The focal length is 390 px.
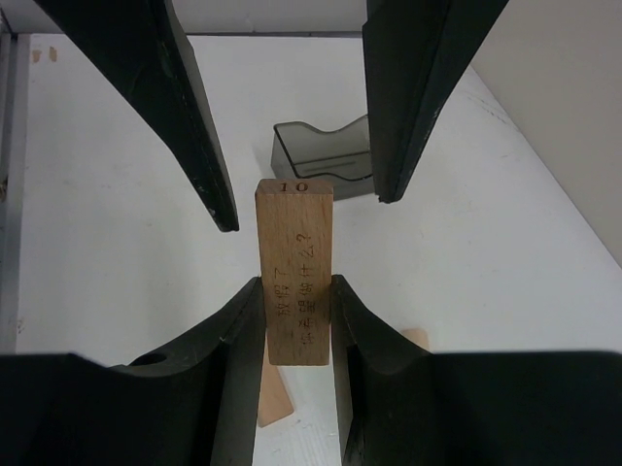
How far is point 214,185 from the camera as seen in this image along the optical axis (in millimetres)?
105

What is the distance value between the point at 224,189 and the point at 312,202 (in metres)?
0.03

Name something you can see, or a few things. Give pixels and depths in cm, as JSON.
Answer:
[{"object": "light-tan wooden bar", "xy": [294, 271], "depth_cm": 13.9}]

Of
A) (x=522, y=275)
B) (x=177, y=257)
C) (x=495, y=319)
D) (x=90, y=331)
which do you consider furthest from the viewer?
(x=522, y=275)

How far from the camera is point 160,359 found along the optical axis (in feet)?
0.24

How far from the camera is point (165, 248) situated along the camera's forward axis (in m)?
0.39

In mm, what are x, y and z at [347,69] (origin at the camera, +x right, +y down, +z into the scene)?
(56, -269, 617)

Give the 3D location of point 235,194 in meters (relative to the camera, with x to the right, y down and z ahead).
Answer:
(-0.089, -0.048, 0.443)

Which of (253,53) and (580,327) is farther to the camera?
(253,53)

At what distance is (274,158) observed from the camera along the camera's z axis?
17.85 inches

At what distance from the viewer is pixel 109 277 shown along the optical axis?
36.3cm

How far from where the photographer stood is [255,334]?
114 millimetres

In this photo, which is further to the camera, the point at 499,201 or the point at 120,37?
the point at 499,201

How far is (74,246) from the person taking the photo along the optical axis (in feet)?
1.22

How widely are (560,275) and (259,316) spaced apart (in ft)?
1.60

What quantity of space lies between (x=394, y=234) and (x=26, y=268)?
380 millimetres

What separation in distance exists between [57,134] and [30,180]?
68 millimetres

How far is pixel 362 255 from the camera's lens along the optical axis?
0.44m
